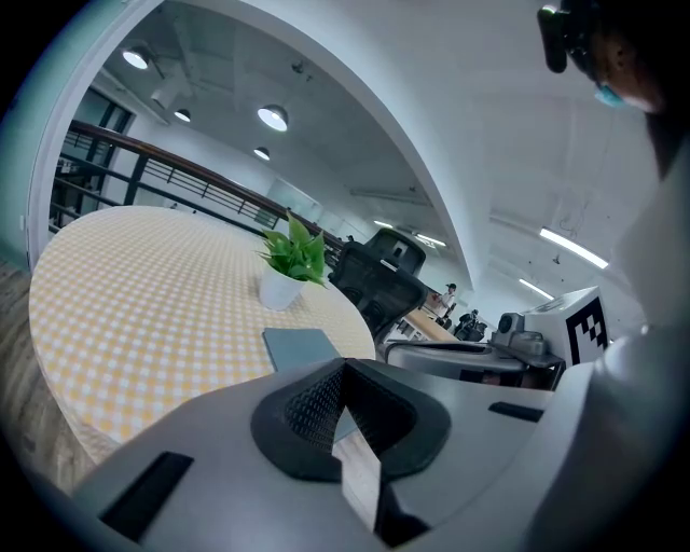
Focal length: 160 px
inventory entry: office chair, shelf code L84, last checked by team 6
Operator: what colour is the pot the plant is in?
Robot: white
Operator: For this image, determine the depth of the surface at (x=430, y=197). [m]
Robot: It's roughly 1.89m from the lens.
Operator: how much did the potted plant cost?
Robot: i can't tell the plant's price from a photo.
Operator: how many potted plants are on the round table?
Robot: there's one potted plant on the table.
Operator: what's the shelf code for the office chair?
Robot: L84
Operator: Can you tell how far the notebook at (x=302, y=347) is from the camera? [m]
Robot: Roughly 0.29m.
